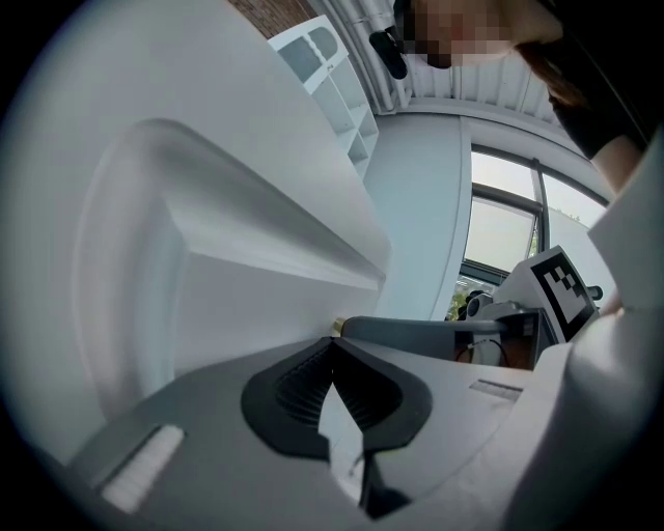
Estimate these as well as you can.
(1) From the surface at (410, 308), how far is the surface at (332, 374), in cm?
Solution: ~114.6 cm
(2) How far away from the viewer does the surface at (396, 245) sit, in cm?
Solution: ~118.9 cm
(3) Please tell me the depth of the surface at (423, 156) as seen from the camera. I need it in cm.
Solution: ~123.8 cm
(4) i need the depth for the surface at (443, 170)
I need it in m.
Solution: ~1.135 m
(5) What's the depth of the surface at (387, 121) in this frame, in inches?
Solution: ~60.0 in
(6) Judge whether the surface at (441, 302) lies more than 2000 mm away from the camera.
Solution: No
